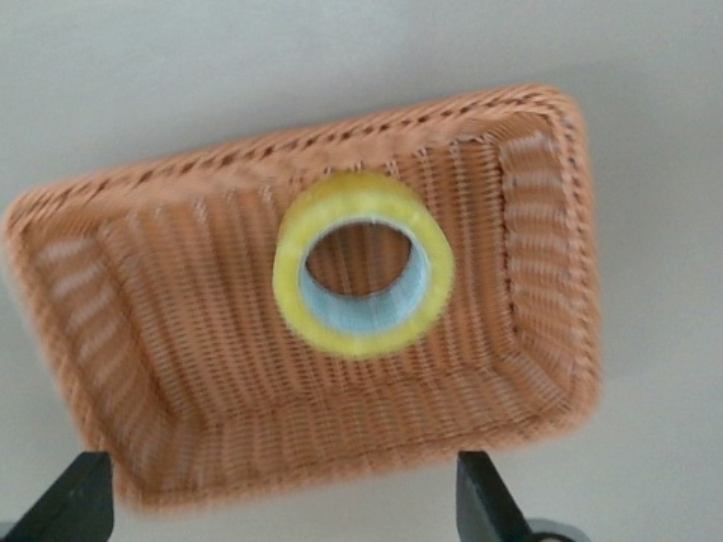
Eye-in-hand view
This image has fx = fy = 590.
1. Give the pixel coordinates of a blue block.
I'd need a view that shows the blue block, and this one doesn't.
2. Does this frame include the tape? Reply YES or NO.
YES
